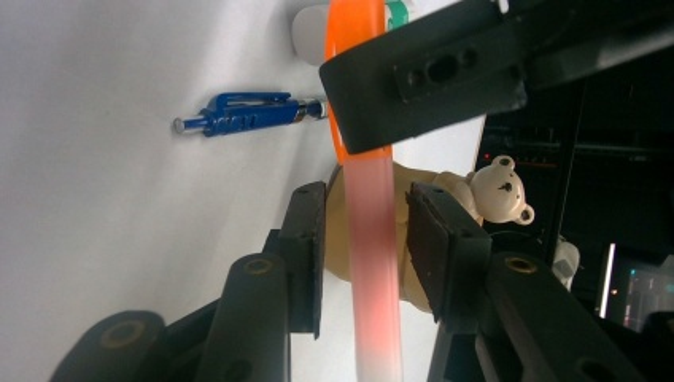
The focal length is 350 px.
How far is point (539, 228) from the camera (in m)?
1.546
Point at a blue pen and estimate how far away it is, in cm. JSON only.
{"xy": [237, 112], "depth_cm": 13.5}
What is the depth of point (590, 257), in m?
1.419
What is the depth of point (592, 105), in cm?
163.7
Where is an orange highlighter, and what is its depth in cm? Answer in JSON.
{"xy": [377, 320], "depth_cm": 9.0}
